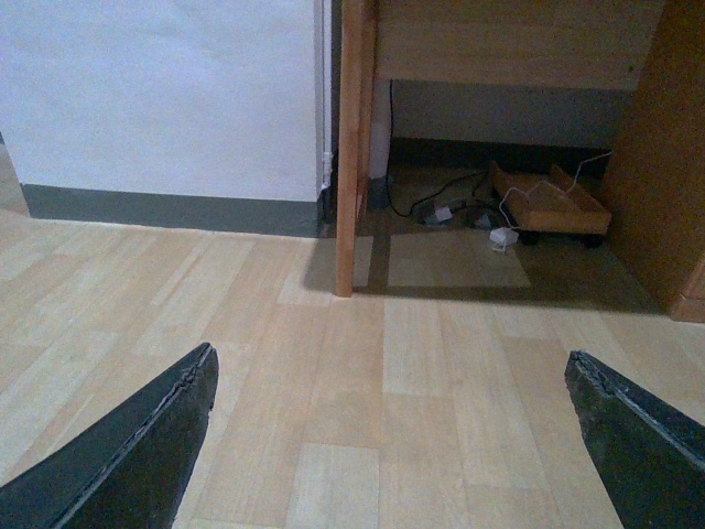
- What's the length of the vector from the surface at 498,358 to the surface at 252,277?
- ~585 millimeters
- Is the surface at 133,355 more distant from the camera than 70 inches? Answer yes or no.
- No
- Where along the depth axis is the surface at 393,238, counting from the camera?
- ~1269 millimeters
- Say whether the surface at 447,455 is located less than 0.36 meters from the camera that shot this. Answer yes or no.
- No
